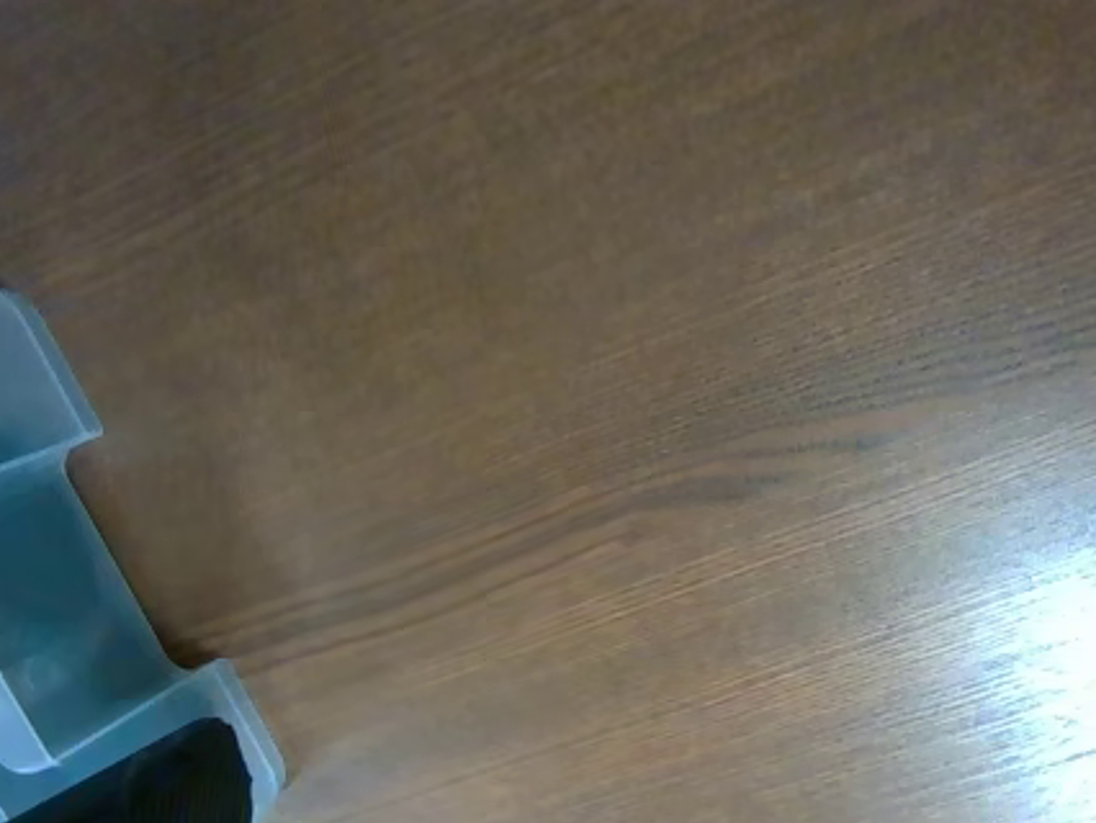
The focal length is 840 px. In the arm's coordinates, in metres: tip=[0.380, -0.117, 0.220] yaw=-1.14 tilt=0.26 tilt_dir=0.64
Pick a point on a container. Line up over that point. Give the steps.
Container: at (14, 680)
Going straight down, the gripper lands at: (679, 448)
Error right in the image ≈ -0.209 m
Error up in the image ≈ -0.064 m
Image right, in the arm's axes = (cos(yaw), sin(yaw)) = (cos(-1.14), sin(-1.14)) = (0.418, -0.909)
Image up, in the arm's axes = (-sin(yaw), cos(yaw)) = (0.909, 0.418)
Move = error right × image right + error up × image up = -0.209 × (0.418, -0.909) + (-0.064) × (0.909, 0.418) = (-0.146, 0.163) m
Goal = tip + move = (0.380, -0.117) + (-0.146, 0.163) = (0.234, 0.046) m
Length of the move = √((-0.146)² + 0.163²) = 0.219 m
Lined up already (within 0.02 m)? 0.219 ≥ 0.02, so no
